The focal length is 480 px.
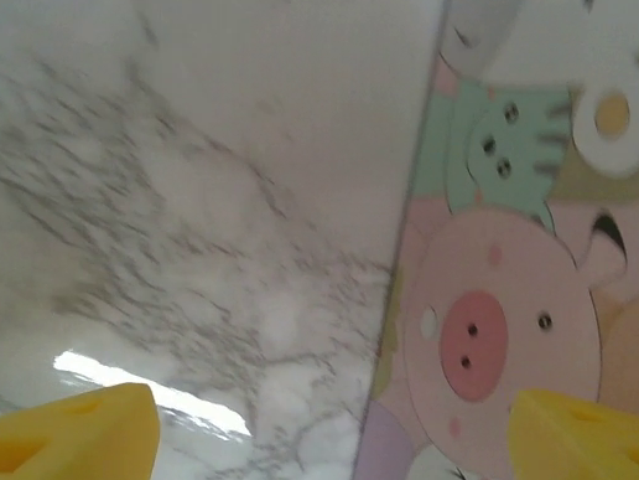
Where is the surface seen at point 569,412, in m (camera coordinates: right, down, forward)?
(0.041, 0.029, 0.078)

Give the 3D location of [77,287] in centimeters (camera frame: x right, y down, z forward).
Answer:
(-5.2, 1.0, 10.4)

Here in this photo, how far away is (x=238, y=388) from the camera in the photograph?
0.429 ft

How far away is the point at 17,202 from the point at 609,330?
4.69 inches

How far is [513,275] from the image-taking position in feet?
0.371

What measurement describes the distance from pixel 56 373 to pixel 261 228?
2.25 inches

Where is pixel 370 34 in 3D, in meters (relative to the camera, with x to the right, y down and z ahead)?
(0.013, -0.052, 0.125)

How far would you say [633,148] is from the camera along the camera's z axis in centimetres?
9.1

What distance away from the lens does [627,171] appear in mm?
92

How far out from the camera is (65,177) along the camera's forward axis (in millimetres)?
98

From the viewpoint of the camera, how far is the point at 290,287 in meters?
0.131

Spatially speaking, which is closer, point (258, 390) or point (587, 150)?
point (587, 150)

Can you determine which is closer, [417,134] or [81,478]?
[81,478]

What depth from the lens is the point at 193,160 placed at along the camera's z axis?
11.0 centimetres

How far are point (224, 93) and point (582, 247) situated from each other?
84 millimetres

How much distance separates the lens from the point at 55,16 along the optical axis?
0.091 m

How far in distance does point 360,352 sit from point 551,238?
0.069 meters

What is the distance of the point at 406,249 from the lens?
0.145 metres

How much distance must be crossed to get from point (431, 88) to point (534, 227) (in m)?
0.053

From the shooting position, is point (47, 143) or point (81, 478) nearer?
point (81, 478)

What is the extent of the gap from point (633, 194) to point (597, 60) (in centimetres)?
2.9

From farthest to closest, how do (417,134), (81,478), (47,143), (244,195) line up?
(417,134) > (244,195) > (47,143) > (81,478)

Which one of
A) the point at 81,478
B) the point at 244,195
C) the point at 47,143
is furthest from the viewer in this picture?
the point at 244,195
